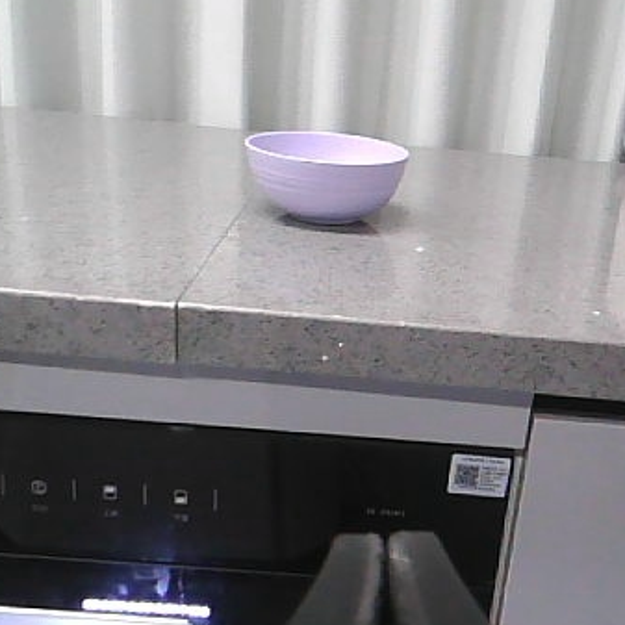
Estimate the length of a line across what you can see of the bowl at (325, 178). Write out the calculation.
Real size ≈ 12.0 cm
Edges: (251, 178), (401, 178)
Size in the image = 401 - 251 = 150 px
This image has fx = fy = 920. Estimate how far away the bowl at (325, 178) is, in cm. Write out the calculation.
Depth = focal length × real size / size in the image = 920 × 12.0 / 150 = 73.6 cm
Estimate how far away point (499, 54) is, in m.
1.145
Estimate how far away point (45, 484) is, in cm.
62.6
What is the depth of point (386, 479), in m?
0.622
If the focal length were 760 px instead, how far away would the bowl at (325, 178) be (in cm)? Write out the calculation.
Depth = focal length × real size / size in the image = 760 × 12.0 / 150 = 60.8 cm
